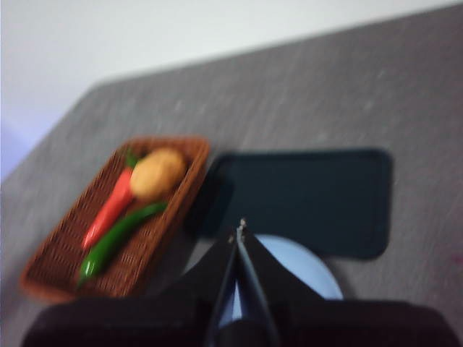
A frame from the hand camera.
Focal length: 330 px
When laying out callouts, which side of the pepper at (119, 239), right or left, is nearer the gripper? Right.
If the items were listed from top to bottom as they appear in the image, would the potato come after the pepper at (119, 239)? No.
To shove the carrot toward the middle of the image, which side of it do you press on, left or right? Left.
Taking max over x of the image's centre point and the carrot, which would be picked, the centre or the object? The centre.
